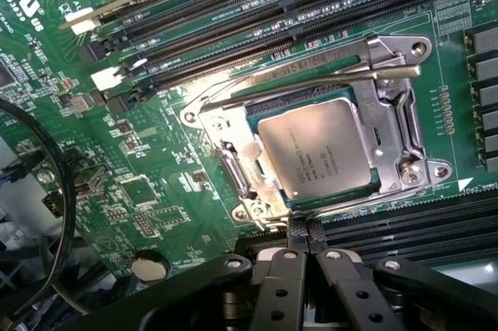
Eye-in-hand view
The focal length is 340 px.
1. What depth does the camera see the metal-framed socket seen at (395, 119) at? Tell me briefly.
The metal-framed socket seen at (395, 119) sits 13.2 cm from the camera.
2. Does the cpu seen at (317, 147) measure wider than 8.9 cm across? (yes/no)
No.
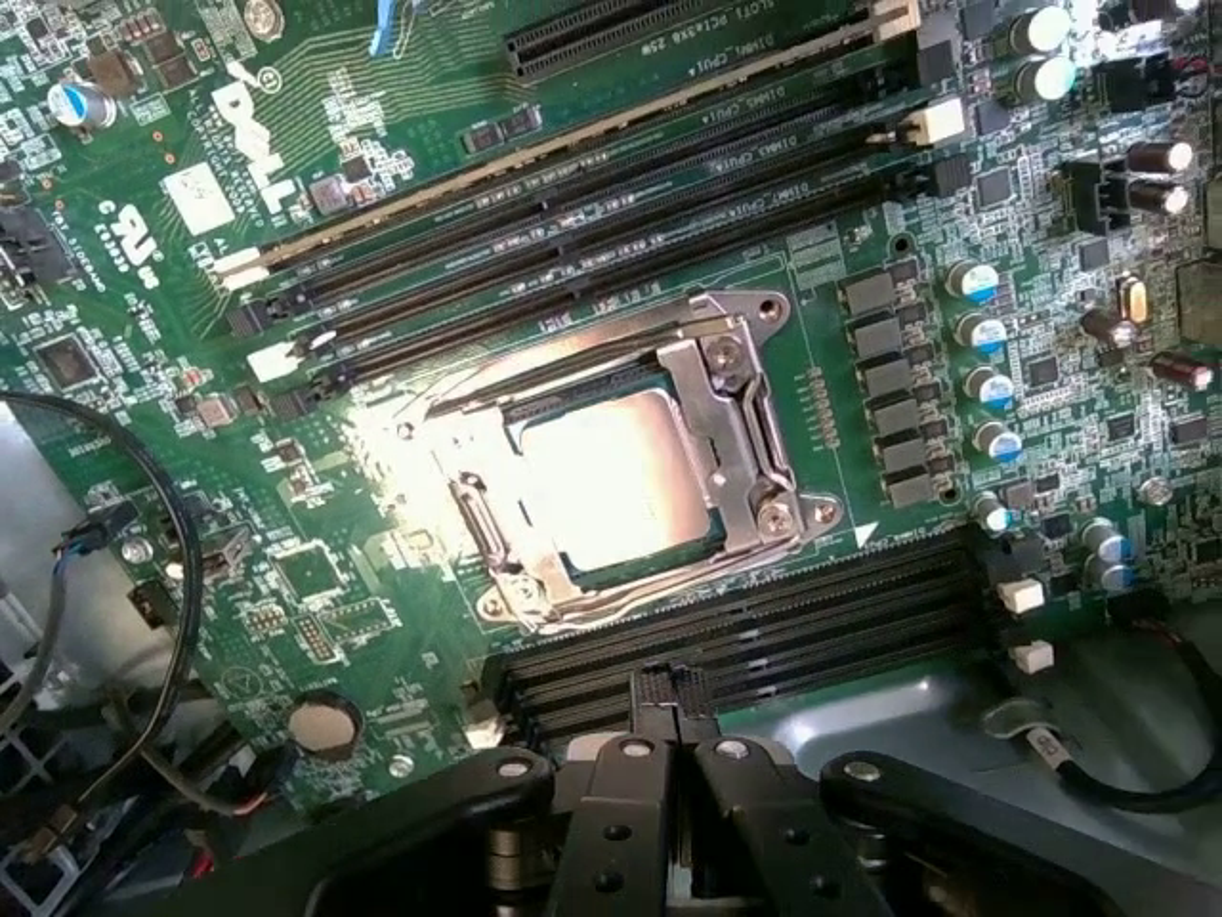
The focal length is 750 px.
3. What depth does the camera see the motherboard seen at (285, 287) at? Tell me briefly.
The motherboard seen at (285, 287) sits 17.7 cm from the camera.
